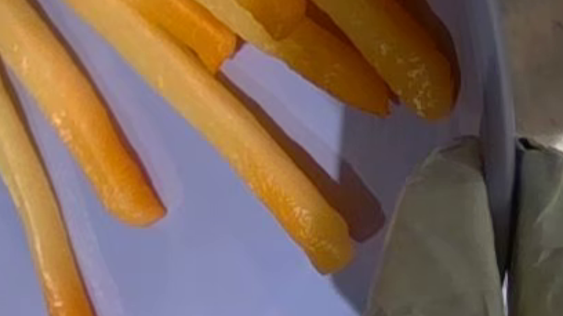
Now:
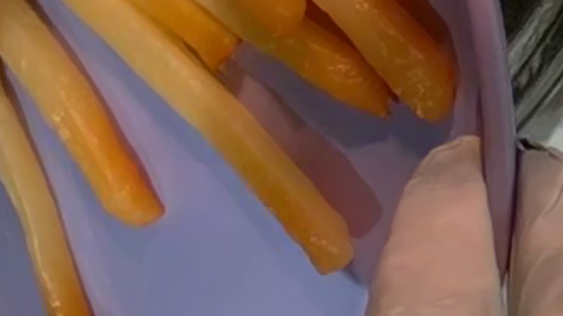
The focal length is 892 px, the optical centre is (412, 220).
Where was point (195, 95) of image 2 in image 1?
moved
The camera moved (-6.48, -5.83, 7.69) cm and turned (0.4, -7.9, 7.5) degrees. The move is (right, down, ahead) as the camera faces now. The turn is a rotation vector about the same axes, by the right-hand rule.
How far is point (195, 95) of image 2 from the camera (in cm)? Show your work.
Same point in image 1: it moved, so can't triangulate
Estimated depth ≈ 14.6 cm
